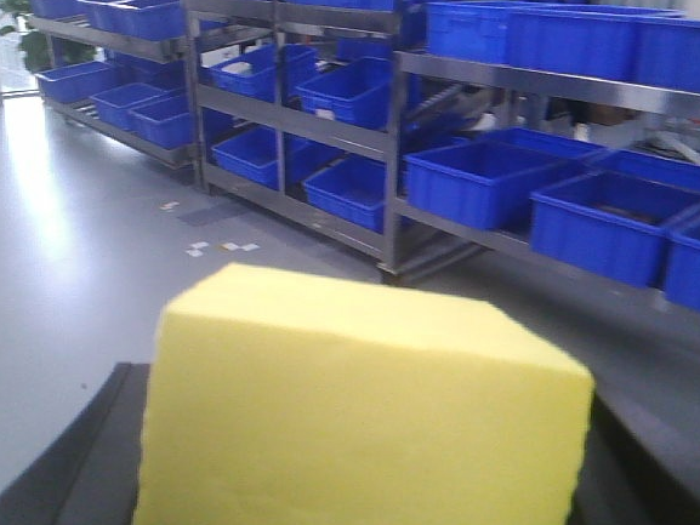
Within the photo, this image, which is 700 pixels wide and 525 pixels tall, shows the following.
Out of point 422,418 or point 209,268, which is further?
point 209,268

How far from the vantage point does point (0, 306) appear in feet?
6.939

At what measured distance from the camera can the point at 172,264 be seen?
95.12 inches

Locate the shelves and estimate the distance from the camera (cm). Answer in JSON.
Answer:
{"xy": [563, 86], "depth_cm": 157.6}

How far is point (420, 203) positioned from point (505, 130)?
1.756 ft

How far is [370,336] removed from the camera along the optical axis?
0.081m

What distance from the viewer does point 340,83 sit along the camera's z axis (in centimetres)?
252.4

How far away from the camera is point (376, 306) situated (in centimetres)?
9.4

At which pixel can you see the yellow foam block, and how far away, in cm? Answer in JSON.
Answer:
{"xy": [357, 391], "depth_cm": 8.1}

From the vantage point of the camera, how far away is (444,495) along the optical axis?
0.082 metres

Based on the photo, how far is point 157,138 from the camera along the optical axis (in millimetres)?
3131

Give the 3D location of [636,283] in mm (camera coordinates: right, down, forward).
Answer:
(705, 50, 1503)

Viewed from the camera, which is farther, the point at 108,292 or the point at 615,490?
the point at 108,292

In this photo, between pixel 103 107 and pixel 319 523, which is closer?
pixel 319 523

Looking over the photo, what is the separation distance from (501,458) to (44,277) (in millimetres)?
2522

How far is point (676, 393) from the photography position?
1794 millimetres

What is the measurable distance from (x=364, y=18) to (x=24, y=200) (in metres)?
1.994

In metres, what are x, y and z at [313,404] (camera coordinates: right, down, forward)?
(-0.005, 0.019, 0.081)

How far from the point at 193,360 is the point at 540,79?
5.590 feet
